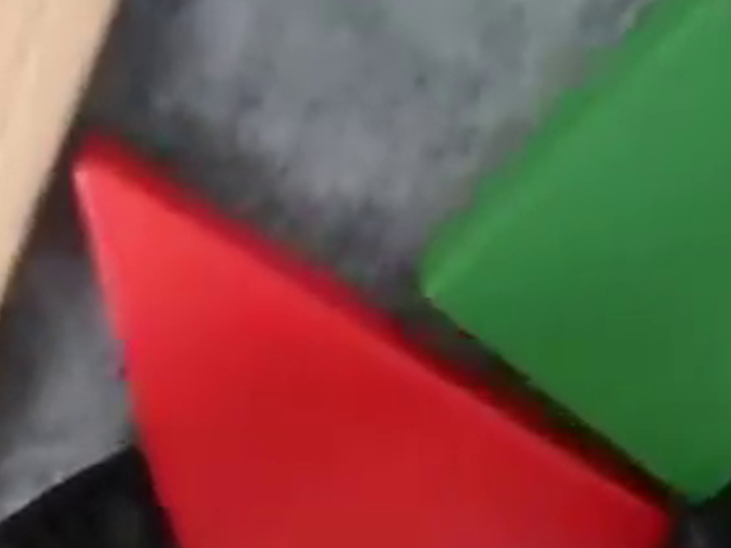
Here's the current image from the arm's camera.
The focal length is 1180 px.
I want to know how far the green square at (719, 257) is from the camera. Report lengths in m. 0.101m
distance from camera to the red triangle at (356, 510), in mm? 110mm
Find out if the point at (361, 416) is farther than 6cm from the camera yes
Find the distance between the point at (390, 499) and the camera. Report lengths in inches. 4.3in
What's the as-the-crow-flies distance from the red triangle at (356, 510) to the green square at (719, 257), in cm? 3.9cm
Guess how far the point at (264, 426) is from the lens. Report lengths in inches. 4.2in
